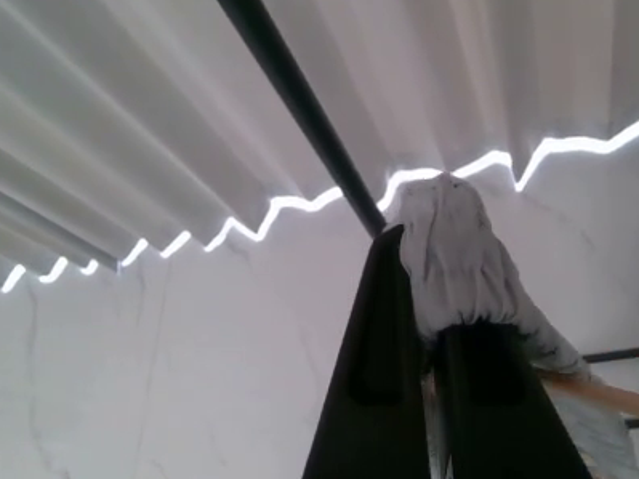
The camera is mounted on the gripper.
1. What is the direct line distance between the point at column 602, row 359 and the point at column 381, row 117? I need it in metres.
0.77
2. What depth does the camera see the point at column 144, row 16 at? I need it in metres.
1.07
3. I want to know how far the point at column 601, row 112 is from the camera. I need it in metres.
1.23
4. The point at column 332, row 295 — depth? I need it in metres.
1.43
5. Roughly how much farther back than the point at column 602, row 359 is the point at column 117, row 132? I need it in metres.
0.25
